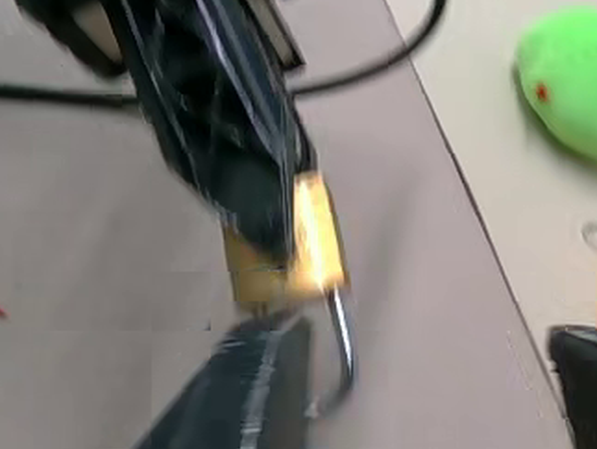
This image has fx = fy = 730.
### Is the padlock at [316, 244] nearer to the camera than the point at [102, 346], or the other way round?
padlock at [316, 244]

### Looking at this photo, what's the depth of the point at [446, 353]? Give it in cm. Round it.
30

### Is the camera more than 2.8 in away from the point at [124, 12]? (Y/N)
Y.

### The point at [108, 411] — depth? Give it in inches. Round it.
10

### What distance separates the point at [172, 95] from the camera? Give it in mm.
142

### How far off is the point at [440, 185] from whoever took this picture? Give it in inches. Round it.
14

